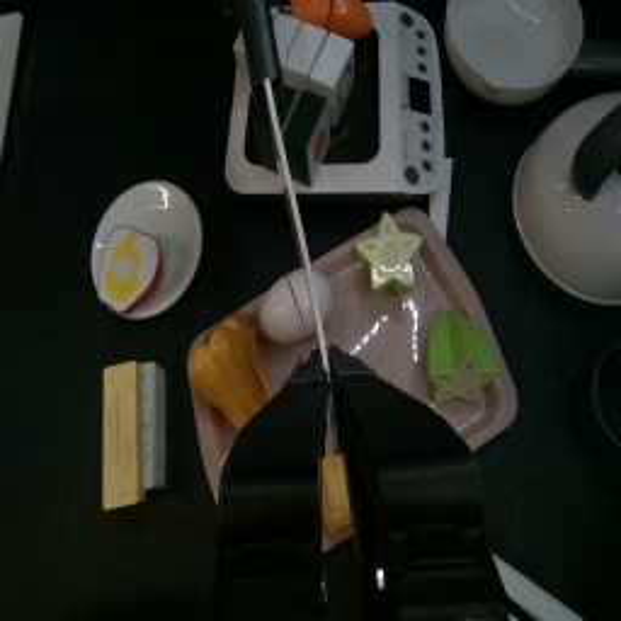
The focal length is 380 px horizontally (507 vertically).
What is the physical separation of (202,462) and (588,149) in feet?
0.970

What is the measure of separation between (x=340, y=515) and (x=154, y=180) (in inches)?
10.57

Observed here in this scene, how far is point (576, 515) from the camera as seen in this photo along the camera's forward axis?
0.809 ft

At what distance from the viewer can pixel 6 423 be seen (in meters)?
0.298

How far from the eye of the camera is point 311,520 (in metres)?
0.071

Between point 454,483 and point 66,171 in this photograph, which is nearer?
point 454,483

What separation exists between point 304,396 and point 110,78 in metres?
0.398

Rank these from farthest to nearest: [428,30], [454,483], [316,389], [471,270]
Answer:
[428,30] → [471,270] → [316,389] → [454,483]

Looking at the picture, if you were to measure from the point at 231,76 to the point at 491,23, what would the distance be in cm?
24.2

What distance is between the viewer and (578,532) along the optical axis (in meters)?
0.244

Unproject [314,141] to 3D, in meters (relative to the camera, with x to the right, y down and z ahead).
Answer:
(0.002, -0.095, 0.272)

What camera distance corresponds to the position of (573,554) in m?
0.241

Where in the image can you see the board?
[302, 268]

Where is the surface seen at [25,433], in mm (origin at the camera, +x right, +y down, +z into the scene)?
(-222, 67, 294)

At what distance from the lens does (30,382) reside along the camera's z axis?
0.999 ft

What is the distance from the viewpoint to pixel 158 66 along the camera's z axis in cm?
37.9

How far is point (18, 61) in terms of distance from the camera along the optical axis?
1.285 ft
